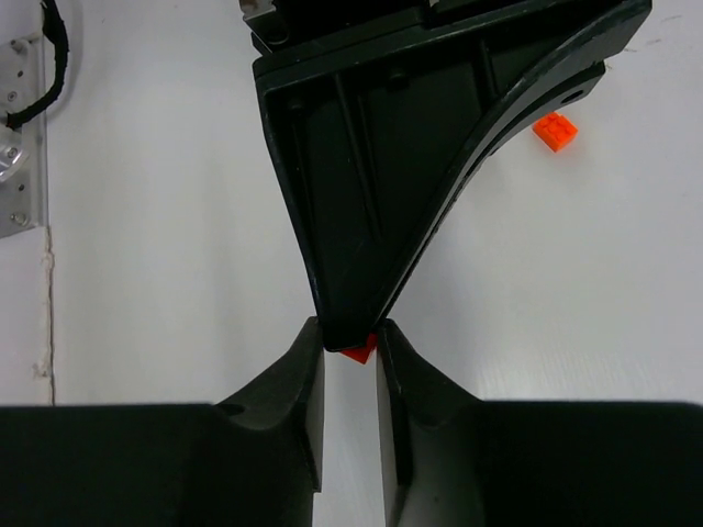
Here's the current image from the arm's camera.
- depth to the surface at (312, 258) (millimetres): 128
- sensor-to-surface at (165, 299) distance (millimetres): 332
- closer one (the surface at (557, 305), the surface at (417, 20)): surface at (417, 20)
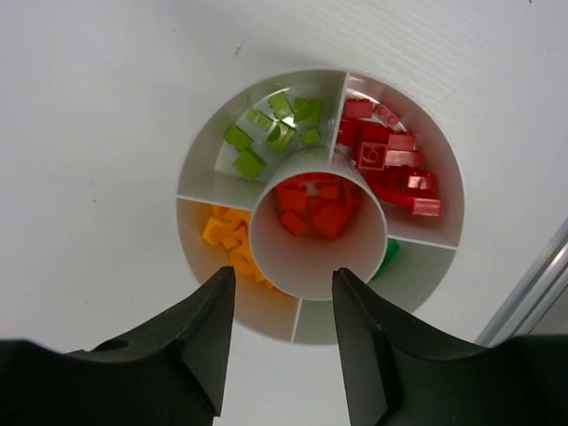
- depth to the surface at (551, 121) (millimetres): 248
- sensor-to-surface at (414, 399) distance (millimetres): 54
- closer one (the surface at (327, 80), the surface at (299, 222)): surface at (327, 80)
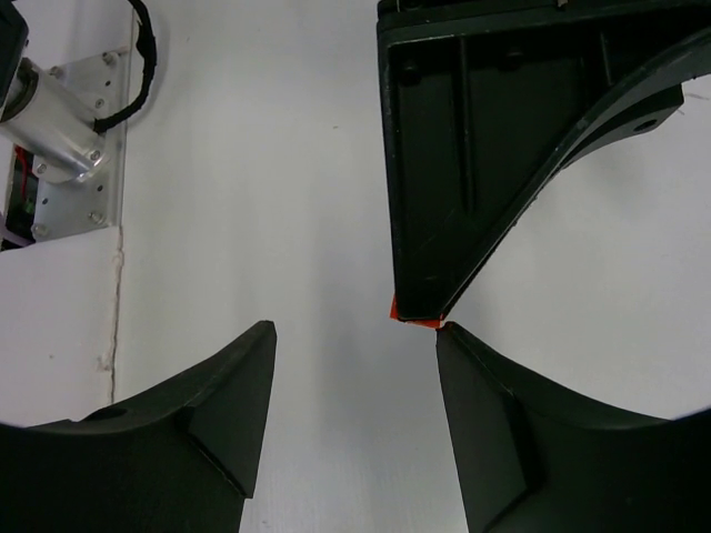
- depth to the surface at (530, 197) (millimetres): 123
- sensor-to-surface at (602, 391) distance (millimetres): 276
- closer one (the surface at (548, 423), the surface at (336, 69)): surface at (548, 423)
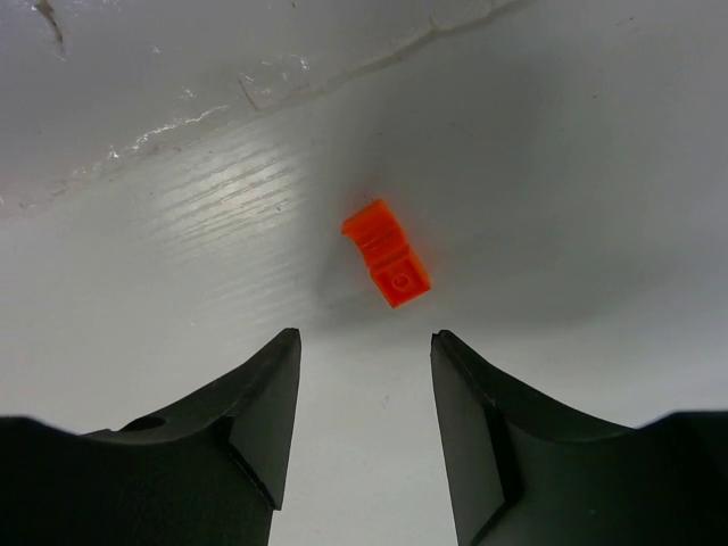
- depth to the surface at (628, 190) (millimetres): 144
- sensor-to-surface at (664, 91) distance (millimetres): 131
- closer one (the surface at (530, 77), the surface at (693, 430)): surface at (693, 430)
